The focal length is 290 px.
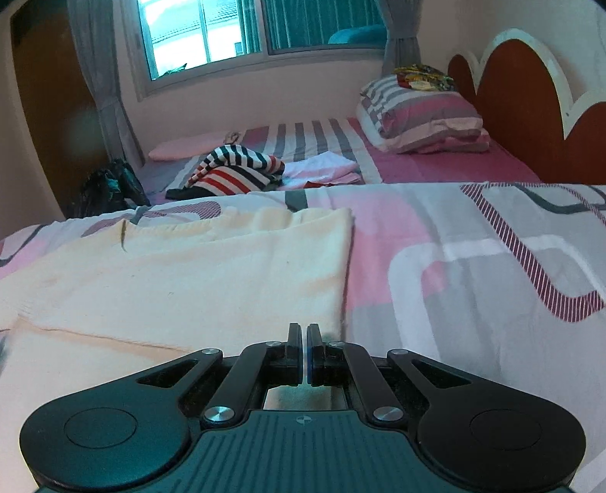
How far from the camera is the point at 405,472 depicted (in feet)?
0.118

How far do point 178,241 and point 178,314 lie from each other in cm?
10.9

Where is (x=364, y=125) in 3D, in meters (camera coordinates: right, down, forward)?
(0.316, -0.632, 1.391)

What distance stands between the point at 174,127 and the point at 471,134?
5.676 ft

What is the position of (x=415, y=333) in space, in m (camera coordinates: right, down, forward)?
(0.080, 0.060, 0.186)

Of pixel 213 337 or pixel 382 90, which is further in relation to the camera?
pixel 382 90

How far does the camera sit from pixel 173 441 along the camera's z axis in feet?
0.138

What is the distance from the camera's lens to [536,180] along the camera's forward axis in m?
0.858

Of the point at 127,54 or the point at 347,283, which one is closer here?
the point at 347,283

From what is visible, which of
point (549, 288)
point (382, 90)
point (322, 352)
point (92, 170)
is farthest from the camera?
point (92, 170)

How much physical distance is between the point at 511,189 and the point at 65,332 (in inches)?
22.91

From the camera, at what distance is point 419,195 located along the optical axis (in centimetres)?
33.8

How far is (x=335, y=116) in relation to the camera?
1.688 m

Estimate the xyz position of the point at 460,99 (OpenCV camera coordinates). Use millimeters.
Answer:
(688, -658, 1015)

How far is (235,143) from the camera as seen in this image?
1503 millimetres

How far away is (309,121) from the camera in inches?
65.79

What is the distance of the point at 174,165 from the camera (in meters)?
1.396

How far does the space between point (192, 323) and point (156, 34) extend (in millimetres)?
2147

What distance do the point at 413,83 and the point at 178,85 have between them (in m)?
1.409

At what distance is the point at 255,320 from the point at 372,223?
0.155m

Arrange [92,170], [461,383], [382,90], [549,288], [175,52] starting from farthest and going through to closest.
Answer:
[92,170] > [175,52] > [382,90] > [549,288] > [461,383]

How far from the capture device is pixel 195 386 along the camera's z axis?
2.63 inches

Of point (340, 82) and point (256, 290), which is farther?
point (340, 82)
